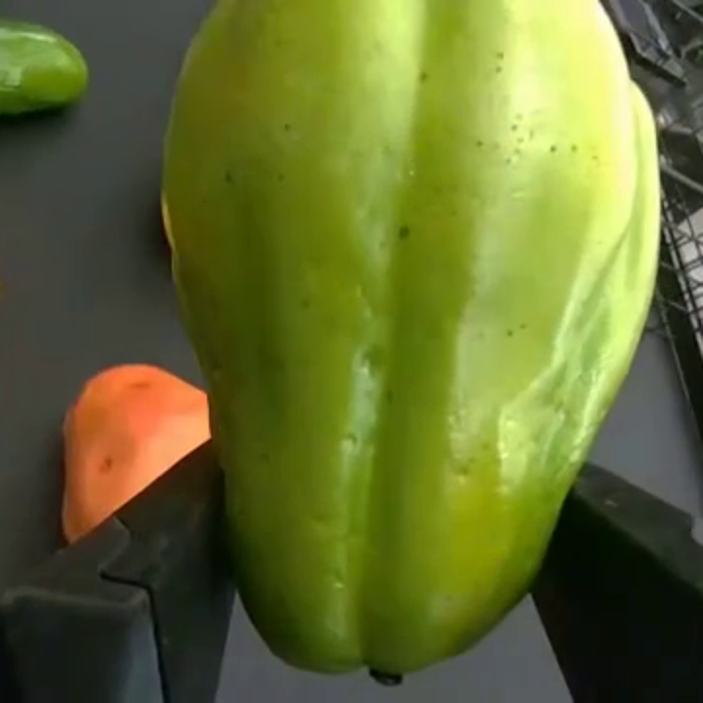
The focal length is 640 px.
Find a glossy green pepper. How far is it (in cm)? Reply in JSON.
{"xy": [414, 159], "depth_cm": 6.6}
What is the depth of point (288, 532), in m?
0.075
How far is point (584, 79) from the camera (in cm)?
6.8
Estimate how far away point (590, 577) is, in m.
0.077
